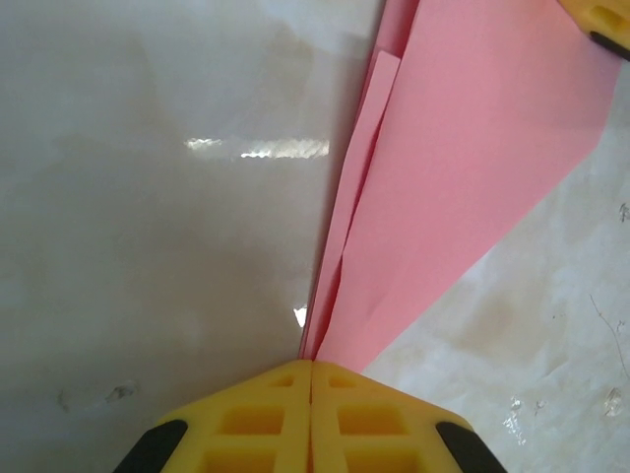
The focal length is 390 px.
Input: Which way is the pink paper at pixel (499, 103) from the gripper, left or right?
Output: Confirmed: right.
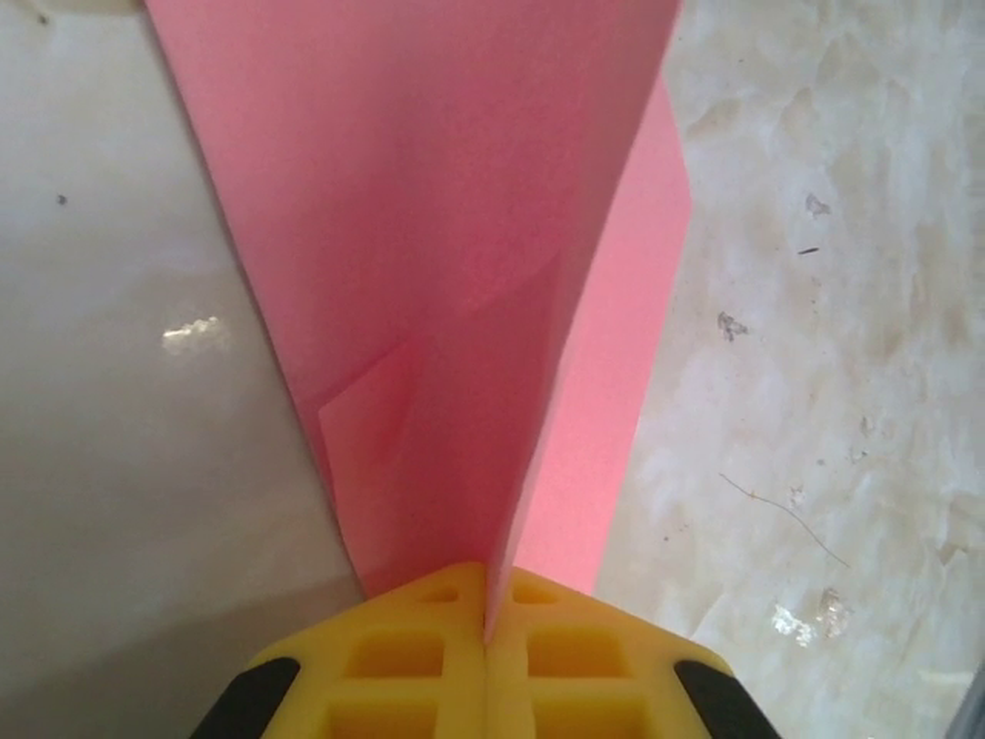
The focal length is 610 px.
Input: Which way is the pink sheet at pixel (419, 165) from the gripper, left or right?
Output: Confirmed: left.
